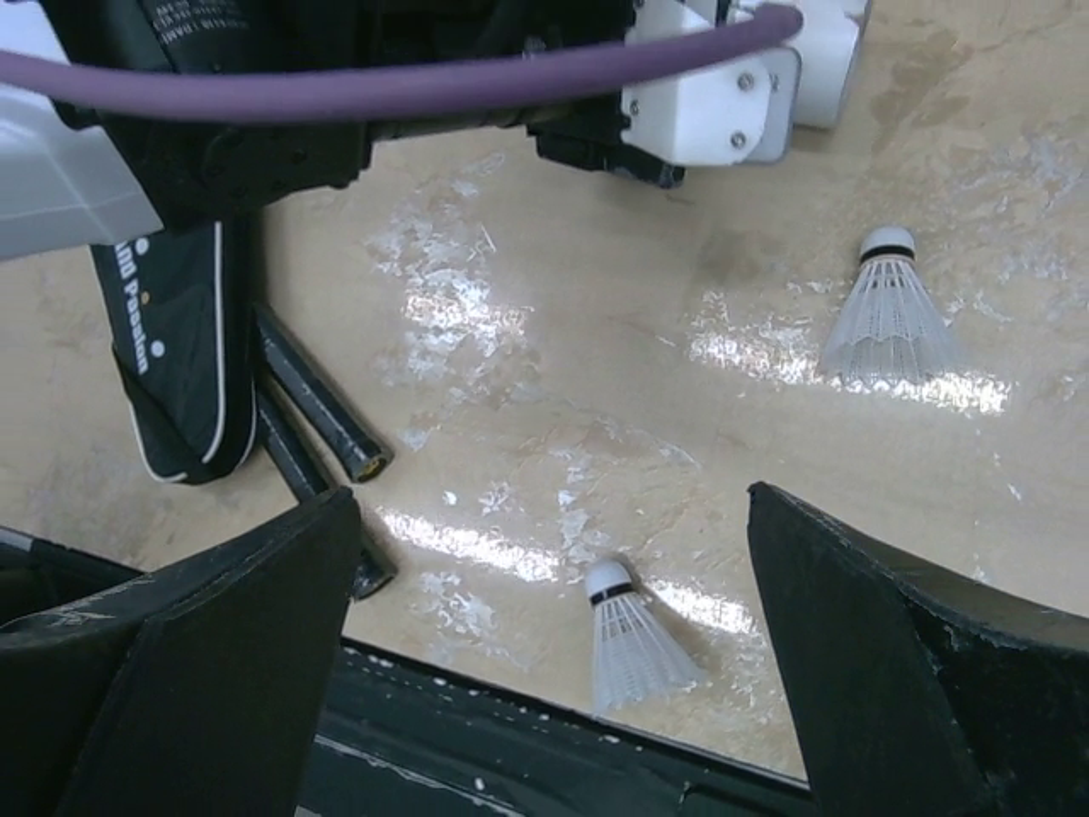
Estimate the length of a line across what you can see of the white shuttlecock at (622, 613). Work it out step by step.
Real size ≈ 7.9 cm
Endpoints: (605, 559), (649, 697)
Apparent size = sqrt((649 - 605)^2 + (697 - 559)^2) = 145 px
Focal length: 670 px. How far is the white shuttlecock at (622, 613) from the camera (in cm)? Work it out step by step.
Depth = focal length * real size / apparent size = 670 * 7.9 / 145 = 36.5 cm
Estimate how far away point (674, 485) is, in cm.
38.9
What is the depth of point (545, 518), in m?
0.412
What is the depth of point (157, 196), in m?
0.216
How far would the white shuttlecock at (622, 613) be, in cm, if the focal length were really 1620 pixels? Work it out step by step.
Depth = focal length * real size / apparent size = 1620 * 7.9 / 145 = 88.3 cm
